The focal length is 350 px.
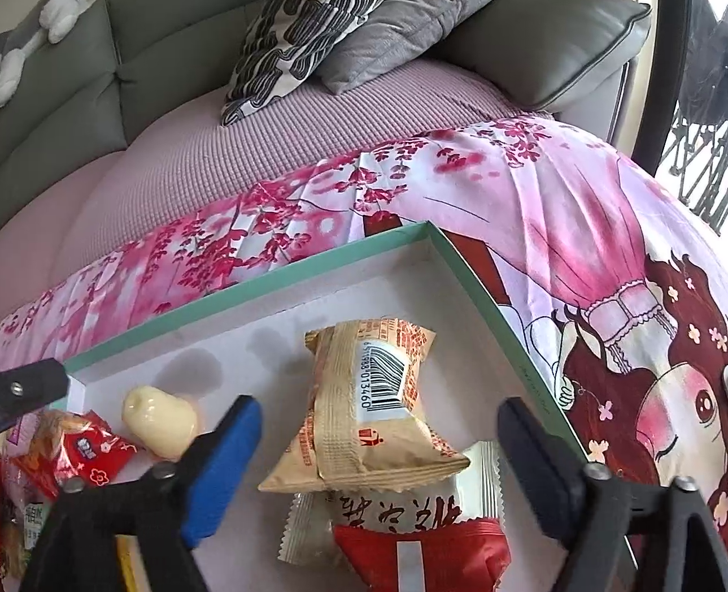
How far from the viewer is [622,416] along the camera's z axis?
0.133 metres

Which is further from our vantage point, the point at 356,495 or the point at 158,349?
the point at 158,349

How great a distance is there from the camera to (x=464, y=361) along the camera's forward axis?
0.558 ft

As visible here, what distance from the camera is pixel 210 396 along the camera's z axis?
7.22 inches

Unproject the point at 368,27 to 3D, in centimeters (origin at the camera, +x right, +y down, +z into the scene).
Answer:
(0.2, -36.8, 37.2)

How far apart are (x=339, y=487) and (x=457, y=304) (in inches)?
4.68

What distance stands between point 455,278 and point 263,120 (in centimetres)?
35.6

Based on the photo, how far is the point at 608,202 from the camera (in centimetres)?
22.6

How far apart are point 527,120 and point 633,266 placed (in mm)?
231

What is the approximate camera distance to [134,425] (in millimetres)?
143

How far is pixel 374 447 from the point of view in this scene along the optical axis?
0.098 metres

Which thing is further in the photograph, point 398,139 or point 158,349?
point 398,139

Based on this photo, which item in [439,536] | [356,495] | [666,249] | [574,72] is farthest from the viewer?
[574,72]

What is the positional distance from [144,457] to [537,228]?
30.0cm

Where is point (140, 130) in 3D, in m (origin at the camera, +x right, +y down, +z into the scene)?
(-0.598, -0.440, 0.709)

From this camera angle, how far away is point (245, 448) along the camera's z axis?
0.093 meters

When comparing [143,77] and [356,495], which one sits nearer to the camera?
[356,495]

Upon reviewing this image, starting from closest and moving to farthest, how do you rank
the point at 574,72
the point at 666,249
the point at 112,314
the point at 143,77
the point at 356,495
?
the point at 356,495
the point at 666,249
the point at 112,314
the point at 574,72
the point at 143,77

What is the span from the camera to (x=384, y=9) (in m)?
0.362

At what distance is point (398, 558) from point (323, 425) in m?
0.052

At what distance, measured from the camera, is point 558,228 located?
0.219 metres

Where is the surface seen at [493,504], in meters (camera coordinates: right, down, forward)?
(0.053, 0.085, 0.117)

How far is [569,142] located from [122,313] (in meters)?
0.454
